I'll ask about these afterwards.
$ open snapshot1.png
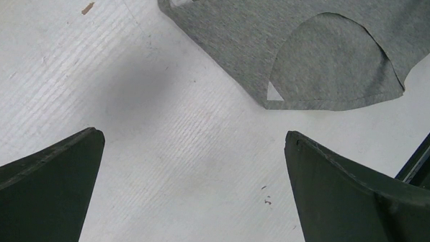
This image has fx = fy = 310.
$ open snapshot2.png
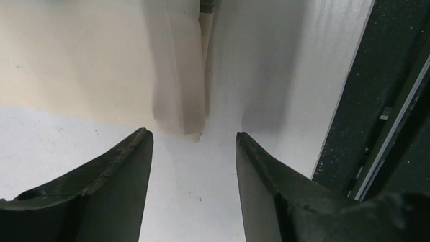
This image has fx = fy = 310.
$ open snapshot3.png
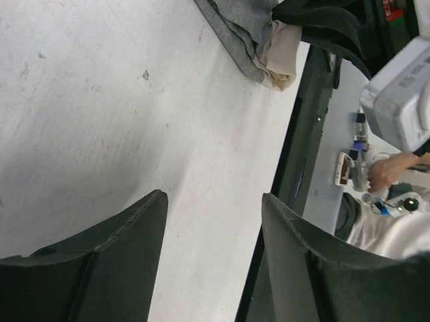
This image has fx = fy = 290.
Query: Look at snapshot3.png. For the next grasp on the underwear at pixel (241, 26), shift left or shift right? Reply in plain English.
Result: I'd say right.
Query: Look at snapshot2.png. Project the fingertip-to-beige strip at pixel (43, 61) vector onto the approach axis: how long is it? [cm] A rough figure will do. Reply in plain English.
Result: 3 cm.
